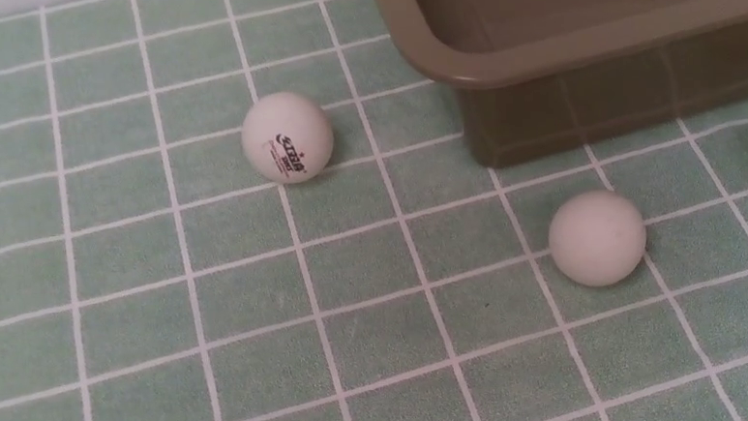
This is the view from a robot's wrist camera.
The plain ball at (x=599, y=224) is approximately 3.8cm in width.
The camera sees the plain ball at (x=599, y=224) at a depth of 34.9cm.
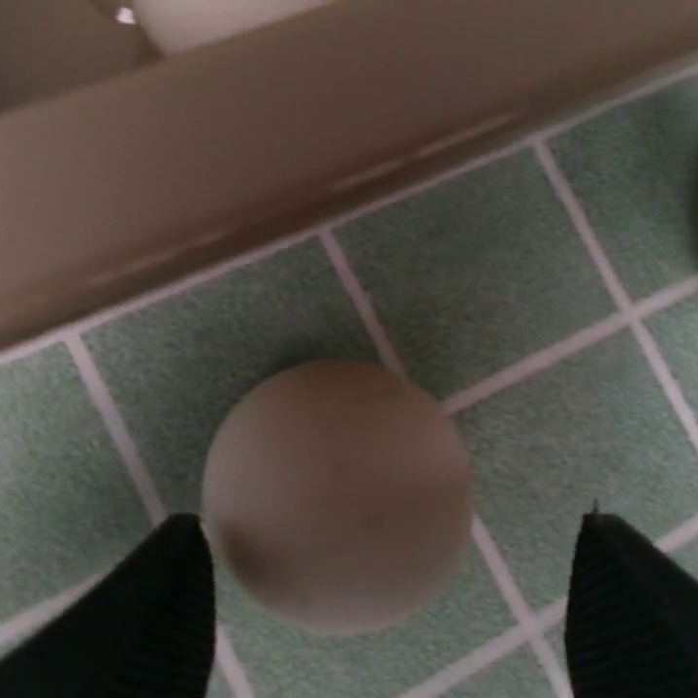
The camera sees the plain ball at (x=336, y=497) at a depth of 11.8cm.
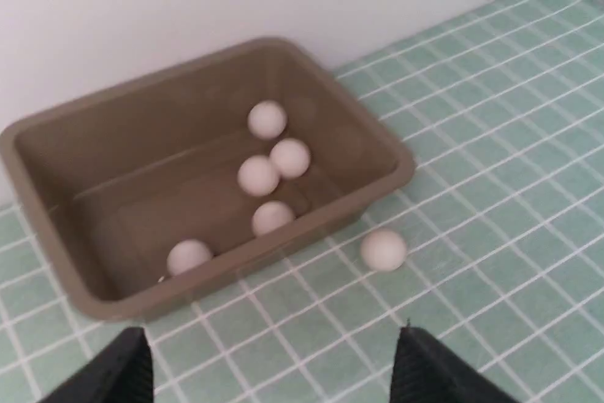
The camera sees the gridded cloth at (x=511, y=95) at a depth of 66.1cm.
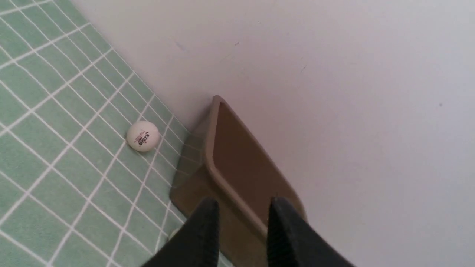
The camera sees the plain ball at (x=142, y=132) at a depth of 41.9cm.
